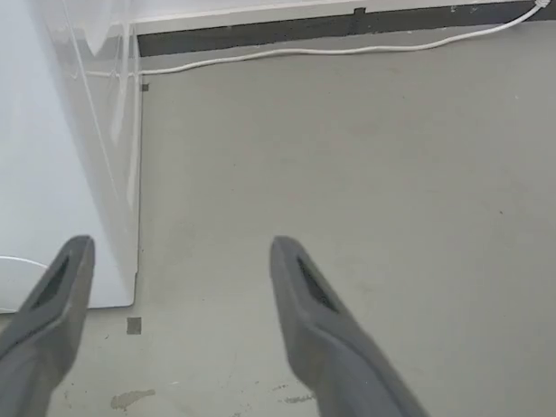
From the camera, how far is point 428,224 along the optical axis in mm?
605

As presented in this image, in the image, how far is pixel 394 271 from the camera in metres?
0.557

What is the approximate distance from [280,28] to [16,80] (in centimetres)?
65.1

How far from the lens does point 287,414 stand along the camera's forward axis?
43.7 cm

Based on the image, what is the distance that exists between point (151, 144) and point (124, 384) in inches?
14.50

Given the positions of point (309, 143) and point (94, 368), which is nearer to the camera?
point (94, 368)

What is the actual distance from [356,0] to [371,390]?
0.833m

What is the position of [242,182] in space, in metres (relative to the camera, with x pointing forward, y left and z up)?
(0.626, 0.050, 0.037)

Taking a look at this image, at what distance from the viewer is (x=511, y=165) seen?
2.241 ft

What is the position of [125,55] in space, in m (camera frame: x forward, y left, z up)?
(0.558, 0.197, 0.202)

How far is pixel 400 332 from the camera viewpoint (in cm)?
50.7

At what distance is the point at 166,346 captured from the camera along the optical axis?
1.518ft

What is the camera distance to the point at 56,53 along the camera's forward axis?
0.752 feet

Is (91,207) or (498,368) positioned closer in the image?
(91,207)

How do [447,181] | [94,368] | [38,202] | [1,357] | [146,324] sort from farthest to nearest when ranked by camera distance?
[447,181] → [146,324] → [94,368] → [38,202] → [1,357]

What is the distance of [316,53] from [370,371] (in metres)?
0.802

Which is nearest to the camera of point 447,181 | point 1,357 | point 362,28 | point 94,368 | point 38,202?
point 1,357

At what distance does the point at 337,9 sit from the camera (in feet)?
2.654

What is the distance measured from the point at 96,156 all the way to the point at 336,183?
1.268 ft

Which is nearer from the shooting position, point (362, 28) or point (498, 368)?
point (498, 368)

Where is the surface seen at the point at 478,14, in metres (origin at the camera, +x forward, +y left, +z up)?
(0.873, -0.339, 0.337)

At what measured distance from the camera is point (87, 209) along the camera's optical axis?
0.320 metres

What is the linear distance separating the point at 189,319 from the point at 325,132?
359 mm
